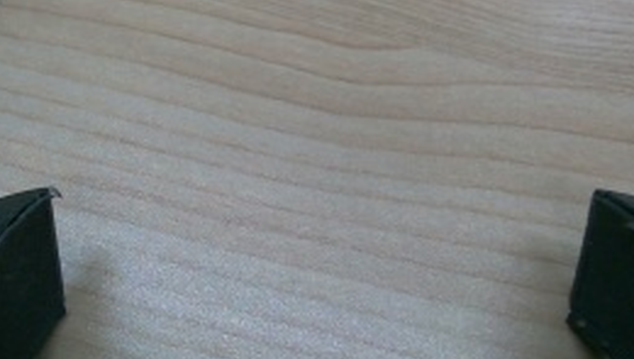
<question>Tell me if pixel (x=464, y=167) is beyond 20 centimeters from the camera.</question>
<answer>No</answer>
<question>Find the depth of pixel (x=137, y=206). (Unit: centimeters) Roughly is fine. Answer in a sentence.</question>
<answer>Relative to the camera, pixel (x=137, y=206) sits at a depth of 10 centimeters.</answer>
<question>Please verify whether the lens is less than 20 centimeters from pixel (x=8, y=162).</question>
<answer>Yes</answer>
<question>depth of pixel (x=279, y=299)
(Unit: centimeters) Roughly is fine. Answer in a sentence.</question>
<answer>The depth of pixel (x=279, y=299) is 10 centimeters.</answer>
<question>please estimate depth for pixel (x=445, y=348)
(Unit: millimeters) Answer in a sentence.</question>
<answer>The range from the camera to pixel (x=445, y=348) is 95 millimeters.</answer>
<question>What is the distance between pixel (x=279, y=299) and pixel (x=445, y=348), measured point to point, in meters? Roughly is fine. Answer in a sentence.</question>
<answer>The actual distance between pixel (x=279, y=299) and pixel (x=445, y=348) is close to 0.03 meters.</answer>
